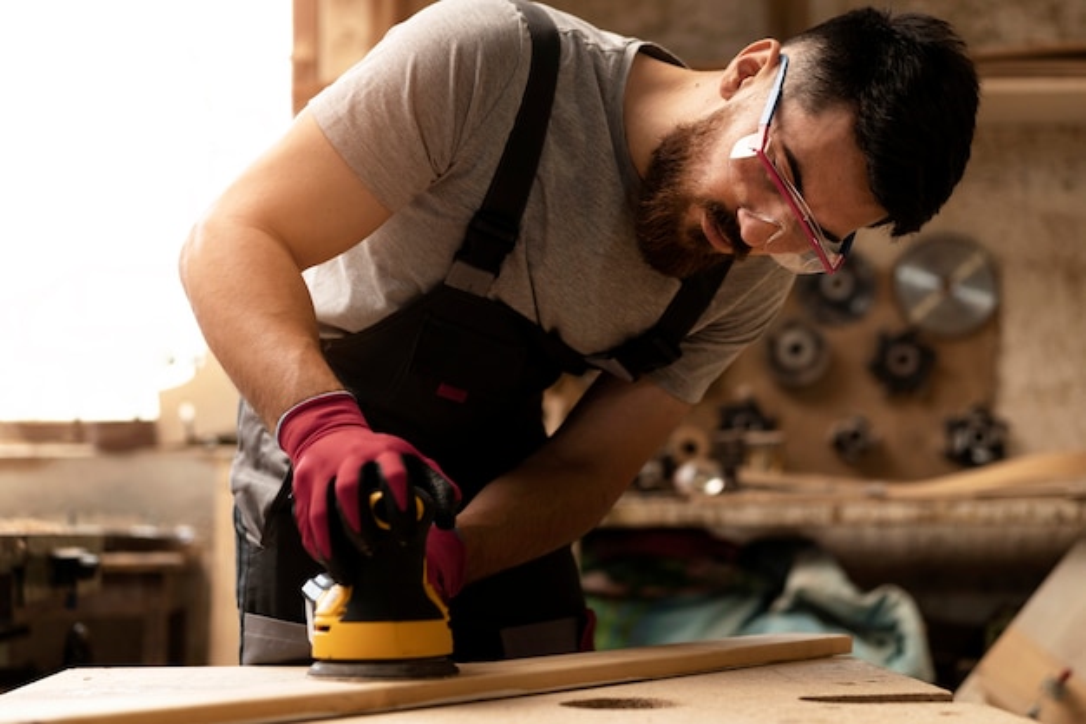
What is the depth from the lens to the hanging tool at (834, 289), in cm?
411.7
